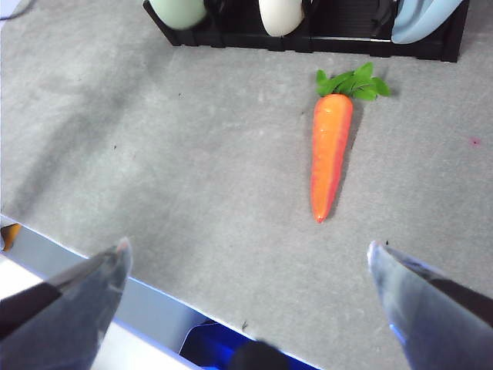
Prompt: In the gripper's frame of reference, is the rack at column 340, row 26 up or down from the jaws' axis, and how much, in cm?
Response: You'd move 9.8 centimeters up.

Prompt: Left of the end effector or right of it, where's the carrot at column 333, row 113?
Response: Confirmed: right.

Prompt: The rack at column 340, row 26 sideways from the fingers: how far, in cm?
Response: Best guess: 11.2 centimeters to the right.

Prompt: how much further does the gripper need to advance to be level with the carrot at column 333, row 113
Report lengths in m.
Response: 0.255 meters.

